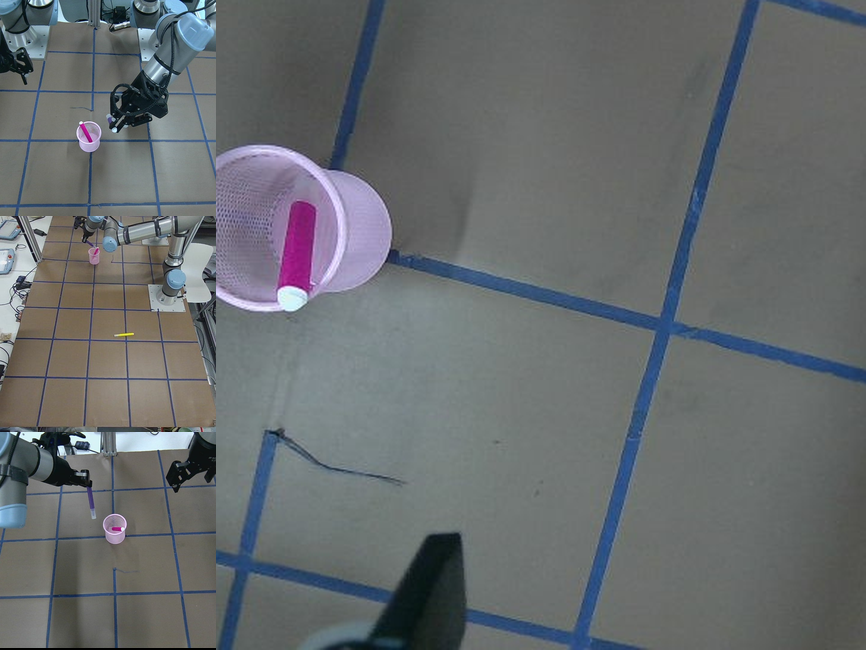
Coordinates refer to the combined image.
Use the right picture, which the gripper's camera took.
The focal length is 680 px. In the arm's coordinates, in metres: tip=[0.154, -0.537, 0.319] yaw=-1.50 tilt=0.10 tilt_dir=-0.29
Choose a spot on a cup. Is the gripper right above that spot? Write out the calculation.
Cup: pixel (261, 225)
Where the gripper would land: (620, 372)
Offset right in the image: about -0.234 m
Offset up in the image: about 0.106 m
Image right, in the arm's axes = (cos(yaw), sin(yaw)) = (cos(-1.50), sin(-1.50)) = (0.071, -0.997)
Image up, in the arm's axes = (-sin(yaw), cos(yaw)) = (0.997, 0.071)
Move = offset right * image right + offset up * image up = -0.234 * (0.071, -0.997) + 0.106 * (0.997, 0.071) = (0.089, 0.241) m
Goal = tip + move = (0.154, -0.537) + (0.089, 0.241) = (0.243, -0.296) m
Distance to move = sqrt(0.089^2 + 0.241^2) = 0.257 m
Lined up (within 0.02 m)? 0.257 >= 0.02, so no
